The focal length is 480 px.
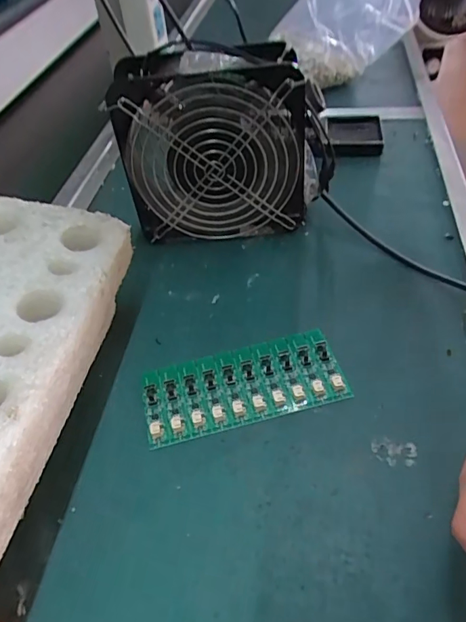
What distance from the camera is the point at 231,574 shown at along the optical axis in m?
0.25

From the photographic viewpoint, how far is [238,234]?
45.1 centimetres

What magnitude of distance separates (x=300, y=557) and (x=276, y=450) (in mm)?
63

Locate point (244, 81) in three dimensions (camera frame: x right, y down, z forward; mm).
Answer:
(8, -171, 357)

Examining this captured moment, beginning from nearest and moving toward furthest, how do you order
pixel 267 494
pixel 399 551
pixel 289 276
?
pixel 399 551, pixel 267 494, pixel 289 276

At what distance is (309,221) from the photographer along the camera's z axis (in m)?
0.45

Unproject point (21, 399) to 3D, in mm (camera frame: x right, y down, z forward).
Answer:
(-103, 43, 232)

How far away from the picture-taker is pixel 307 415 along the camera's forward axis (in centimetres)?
31.6

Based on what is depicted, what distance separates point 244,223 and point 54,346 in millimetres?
234

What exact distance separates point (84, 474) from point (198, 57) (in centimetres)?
30.9

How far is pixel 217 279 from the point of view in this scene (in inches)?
16.29

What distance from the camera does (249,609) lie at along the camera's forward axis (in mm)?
240

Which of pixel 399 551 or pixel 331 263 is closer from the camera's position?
pixel 399 551

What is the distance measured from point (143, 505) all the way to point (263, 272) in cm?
22.2

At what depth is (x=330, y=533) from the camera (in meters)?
0.26

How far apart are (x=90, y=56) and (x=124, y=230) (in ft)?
1.17

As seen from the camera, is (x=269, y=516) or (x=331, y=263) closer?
(x=269, y=516)

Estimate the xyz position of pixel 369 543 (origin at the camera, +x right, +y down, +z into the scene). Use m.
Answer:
(0.074, 0.126, 0.258)

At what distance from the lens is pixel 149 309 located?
0.40m

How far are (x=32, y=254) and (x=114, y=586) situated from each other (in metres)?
0.20

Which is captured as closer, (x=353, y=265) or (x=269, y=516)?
(x=269, y=516)

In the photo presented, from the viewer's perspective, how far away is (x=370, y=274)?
1.371 ft

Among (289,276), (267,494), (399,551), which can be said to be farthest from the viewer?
(289,276)
